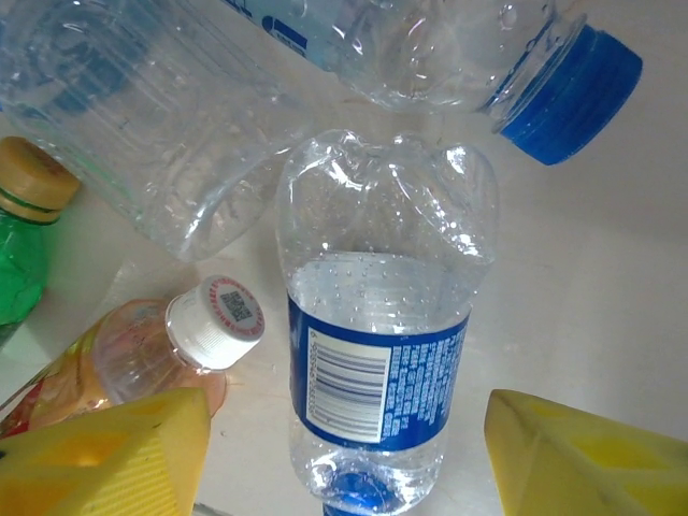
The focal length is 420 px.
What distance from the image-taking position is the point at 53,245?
7.59 inches

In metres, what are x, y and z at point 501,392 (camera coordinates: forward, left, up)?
(0.088, -0.033, -0.028)

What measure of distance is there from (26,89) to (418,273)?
0.114 m

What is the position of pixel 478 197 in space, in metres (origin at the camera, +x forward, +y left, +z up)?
(0.111, -0.036, 0.016)

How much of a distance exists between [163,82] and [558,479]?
0.120 meters

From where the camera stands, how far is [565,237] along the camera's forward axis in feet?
0.482

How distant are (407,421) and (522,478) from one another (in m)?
0.048

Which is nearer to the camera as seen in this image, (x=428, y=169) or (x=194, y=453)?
(x=194, y=453)

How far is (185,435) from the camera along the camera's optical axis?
0.082 metres

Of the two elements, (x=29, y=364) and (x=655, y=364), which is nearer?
(x=655, y=364)

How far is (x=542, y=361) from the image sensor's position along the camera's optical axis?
162mm

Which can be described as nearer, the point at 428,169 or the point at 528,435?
the point at 528,435

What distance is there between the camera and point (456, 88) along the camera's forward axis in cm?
9.7

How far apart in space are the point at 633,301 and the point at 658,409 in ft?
0.152

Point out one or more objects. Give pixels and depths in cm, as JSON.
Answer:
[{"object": "blue-labelled bottle", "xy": [376, 367], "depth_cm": 11.4}]

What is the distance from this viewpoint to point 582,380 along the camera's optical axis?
0.161 m

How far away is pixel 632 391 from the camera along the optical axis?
15.9 centimetres

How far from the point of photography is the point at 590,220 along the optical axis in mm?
144
